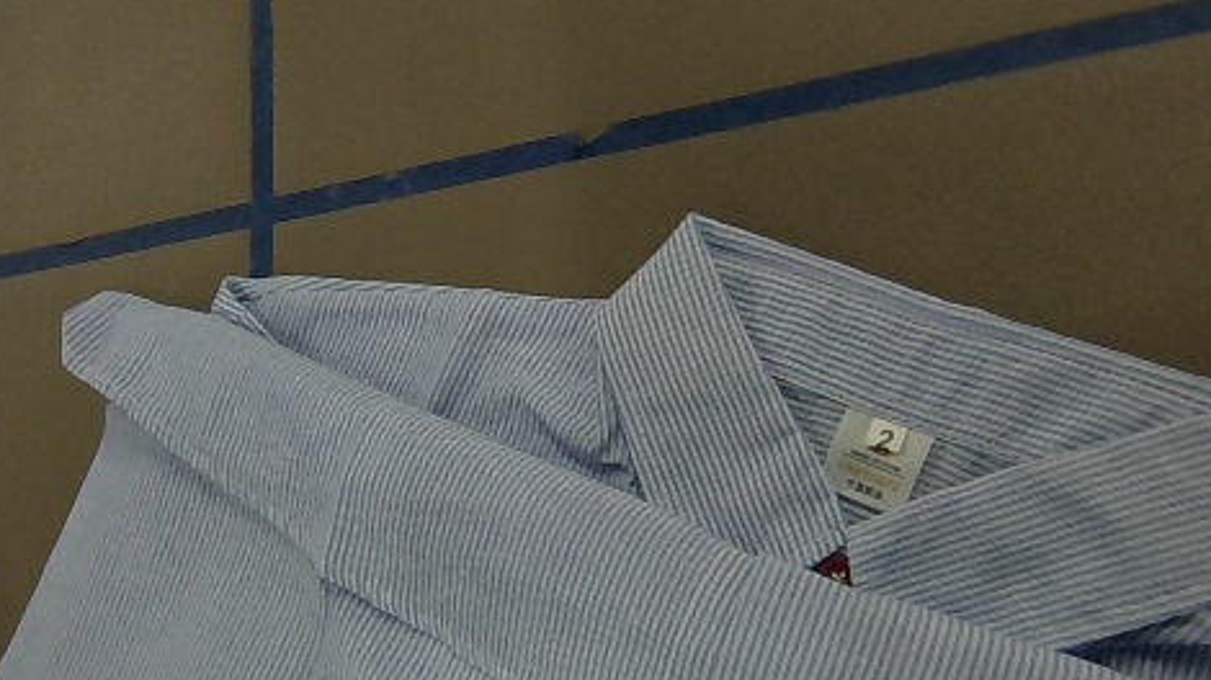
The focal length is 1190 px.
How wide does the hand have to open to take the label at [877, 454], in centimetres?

2.4 centimetres.

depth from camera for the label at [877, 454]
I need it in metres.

0.325 metres.

